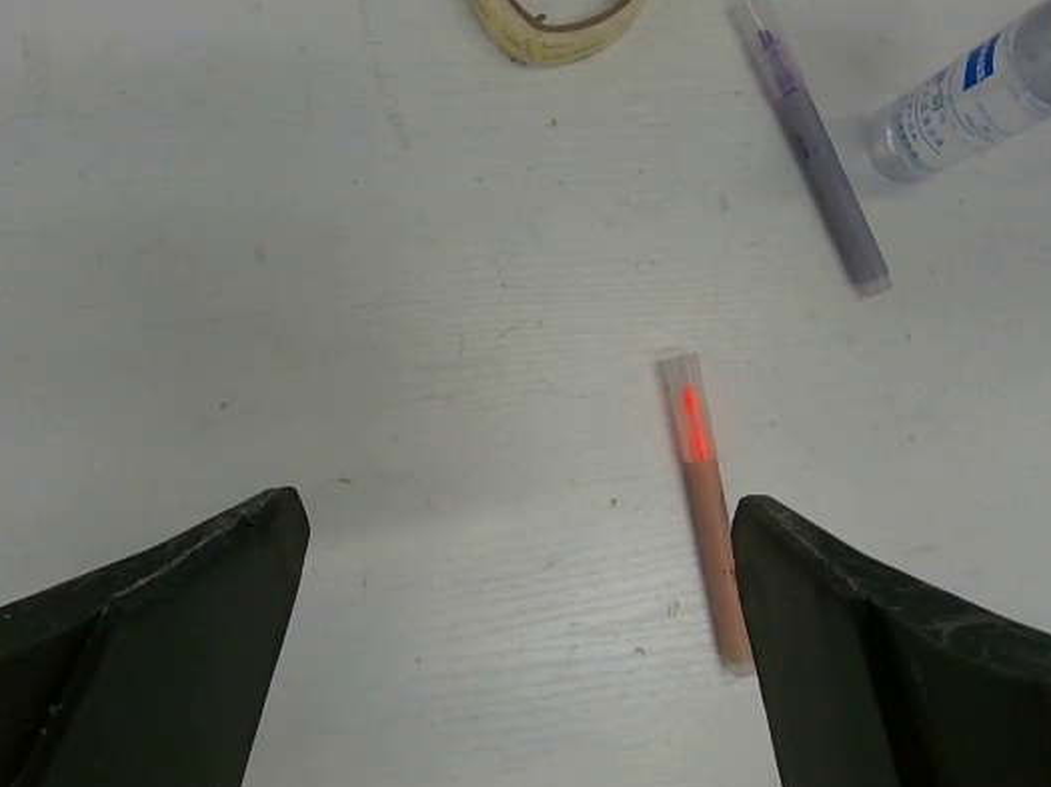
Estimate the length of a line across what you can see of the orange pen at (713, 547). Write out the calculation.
Physical size ≈ 12.0 cm
Endpoints: (677, 354), (738, 673)
Apparent size = √((738 − 677)² + (673 − 354)²) = 325 px
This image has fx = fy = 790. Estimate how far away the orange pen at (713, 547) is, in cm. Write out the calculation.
Depth = focal length × physical size / apparent size = 790 × 12.0 / 325 = 29.2 cm
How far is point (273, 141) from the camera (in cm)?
26.7
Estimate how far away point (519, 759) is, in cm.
27.9
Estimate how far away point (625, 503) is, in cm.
28.6
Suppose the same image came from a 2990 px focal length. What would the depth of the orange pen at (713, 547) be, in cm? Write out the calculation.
Depth = focal length × physical size / apparent size = 2990 × 12.0 / 325 = 110.4 cm
